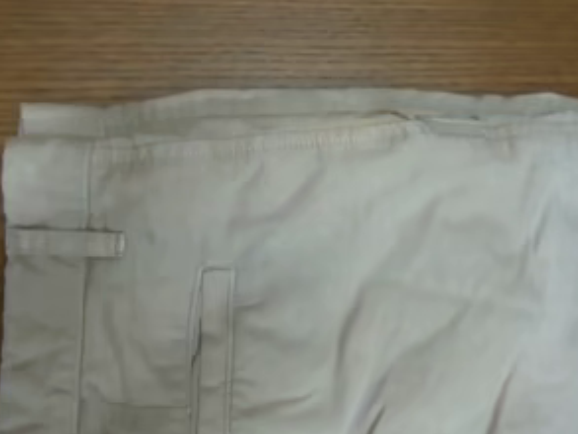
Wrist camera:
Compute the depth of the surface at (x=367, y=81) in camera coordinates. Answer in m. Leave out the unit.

0.354

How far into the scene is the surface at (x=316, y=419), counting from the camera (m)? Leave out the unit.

0.325

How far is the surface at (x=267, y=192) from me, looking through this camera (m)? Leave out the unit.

0.340

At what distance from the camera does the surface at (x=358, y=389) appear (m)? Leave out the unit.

0.328

